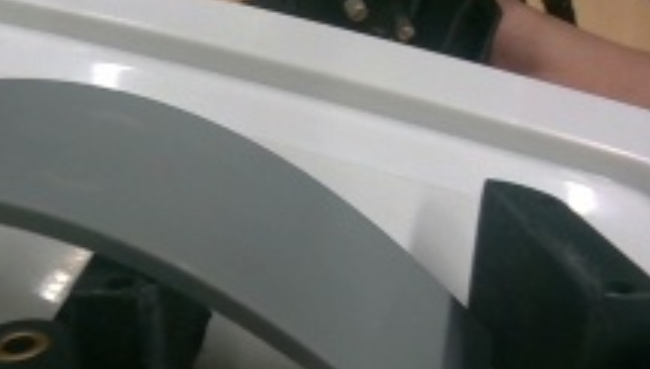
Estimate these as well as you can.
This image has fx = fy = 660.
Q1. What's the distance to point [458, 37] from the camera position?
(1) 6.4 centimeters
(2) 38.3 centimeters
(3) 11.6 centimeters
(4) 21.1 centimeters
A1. (4)

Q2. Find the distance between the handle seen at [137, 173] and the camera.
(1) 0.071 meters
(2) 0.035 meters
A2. (1)

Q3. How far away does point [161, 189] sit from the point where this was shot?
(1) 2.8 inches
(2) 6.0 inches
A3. (1)

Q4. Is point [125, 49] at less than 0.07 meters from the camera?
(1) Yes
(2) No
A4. (2)

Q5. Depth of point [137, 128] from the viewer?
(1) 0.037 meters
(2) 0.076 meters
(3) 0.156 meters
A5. (2)

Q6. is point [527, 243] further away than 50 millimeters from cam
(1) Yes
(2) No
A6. (1)

